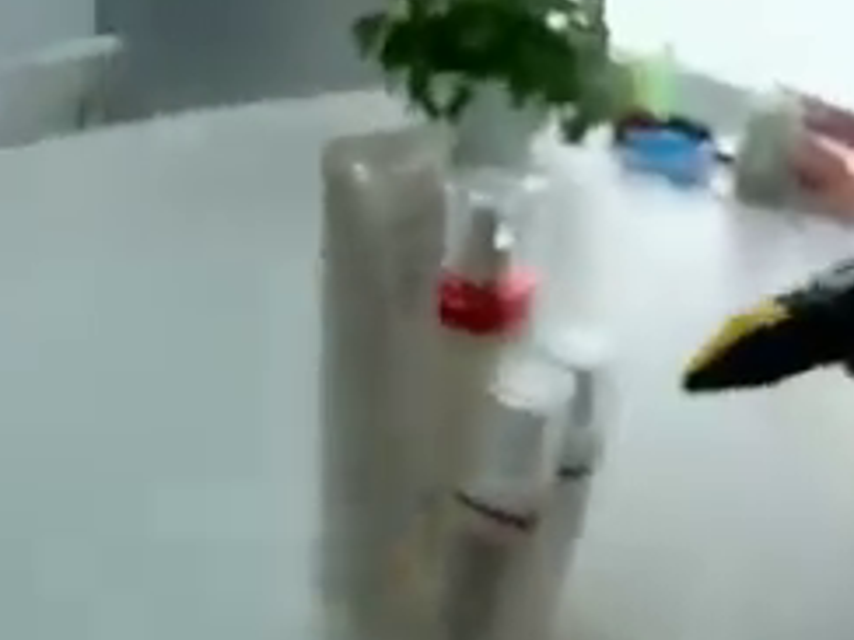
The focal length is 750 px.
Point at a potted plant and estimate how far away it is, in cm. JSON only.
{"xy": [502, 57], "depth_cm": 86.5}
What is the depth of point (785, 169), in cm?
102.9
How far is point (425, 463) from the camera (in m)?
0.257
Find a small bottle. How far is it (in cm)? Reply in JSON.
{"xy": [488, 599], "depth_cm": 24.9}
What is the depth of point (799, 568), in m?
0.336
